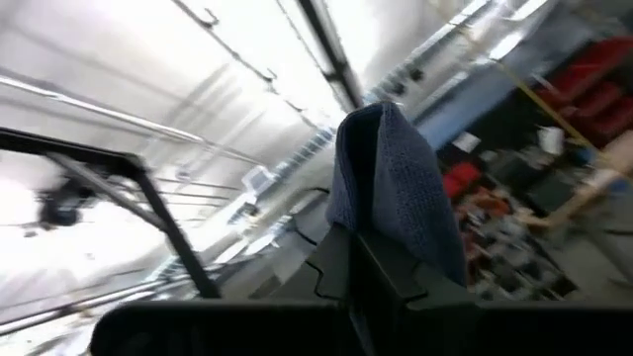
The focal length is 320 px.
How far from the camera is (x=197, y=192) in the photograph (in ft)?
13.672

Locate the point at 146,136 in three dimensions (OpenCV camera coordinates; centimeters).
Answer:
(-153.2, -39.1, 286.3)

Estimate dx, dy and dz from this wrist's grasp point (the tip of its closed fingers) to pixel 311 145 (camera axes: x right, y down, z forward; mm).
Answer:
(-105, -524, 4584)

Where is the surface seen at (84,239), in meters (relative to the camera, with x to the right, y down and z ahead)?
(-2.476, 0.630, 3.375)

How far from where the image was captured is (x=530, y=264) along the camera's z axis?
82.71 inches

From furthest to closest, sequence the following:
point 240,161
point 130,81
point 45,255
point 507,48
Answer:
point 507,48 → point 240,161 → point 45,255 → point 130,81

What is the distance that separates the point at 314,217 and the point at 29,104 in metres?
4.401

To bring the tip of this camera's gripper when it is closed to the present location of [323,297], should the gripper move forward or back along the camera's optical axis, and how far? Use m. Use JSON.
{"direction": "back", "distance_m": 0.050}

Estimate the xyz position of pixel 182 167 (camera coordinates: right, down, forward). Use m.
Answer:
(-1.500, -0.143, 3.552)

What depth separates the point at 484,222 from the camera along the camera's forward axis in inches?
87.11

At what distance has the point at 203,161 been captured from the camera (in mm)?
3666

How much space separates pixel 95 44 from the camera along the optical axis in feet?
6.479

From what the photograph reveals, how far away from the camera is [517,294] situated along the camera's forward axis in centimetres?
210.8

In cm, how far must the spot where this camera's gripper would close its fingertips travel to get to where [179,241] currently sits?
81.4

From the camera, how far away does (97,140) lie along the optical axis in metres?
2.553

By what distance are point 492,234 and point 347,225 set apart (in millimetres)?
2420

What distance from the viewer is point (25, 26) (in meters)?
1.695

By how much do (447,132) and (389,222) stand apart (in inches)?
228.82

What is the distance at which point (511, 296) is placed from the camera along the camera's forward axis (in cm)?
211.8

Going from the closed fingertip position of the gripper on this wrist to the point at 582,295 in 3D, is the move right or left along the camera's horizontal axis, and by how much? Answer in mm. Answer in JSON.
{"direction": "right", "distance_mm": 1633}

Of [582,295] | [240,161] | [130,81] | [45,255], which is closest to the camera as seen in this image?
[582,295]

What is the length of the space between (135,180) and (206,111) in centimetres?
240.8

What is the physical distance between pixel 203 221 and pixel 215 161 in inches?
49.51

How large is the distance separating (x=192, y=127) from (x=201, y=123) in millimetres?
94

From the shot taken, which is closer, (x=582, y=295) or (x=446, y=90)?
(x=582, y=295)

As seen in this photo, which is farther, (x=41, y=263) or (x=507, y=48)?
(x=507, y=48)

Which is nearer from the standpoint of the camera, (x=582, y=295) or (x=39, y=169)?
(x=582, y=295)
